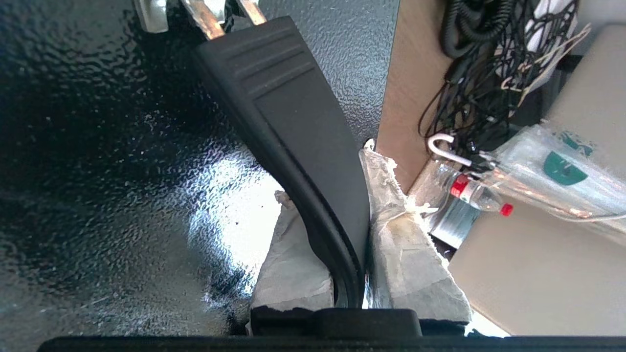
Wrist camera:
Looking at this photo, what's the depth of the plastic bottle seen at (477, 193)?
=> approximately 816 millimeters
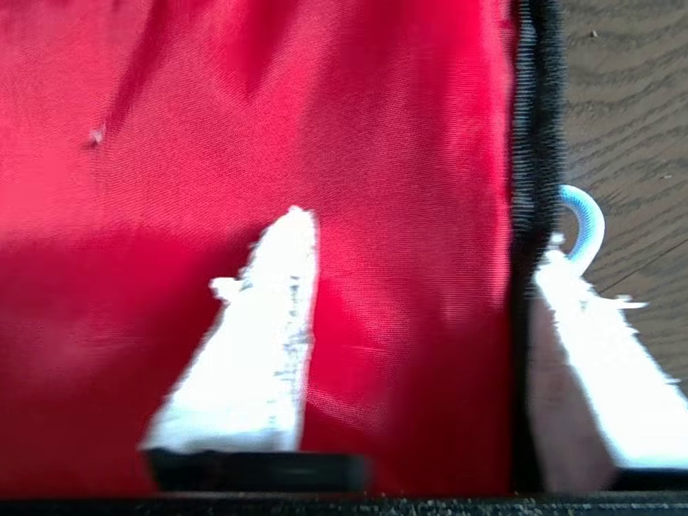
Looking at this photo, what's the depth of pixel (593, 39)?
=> approximately 155 millimeters
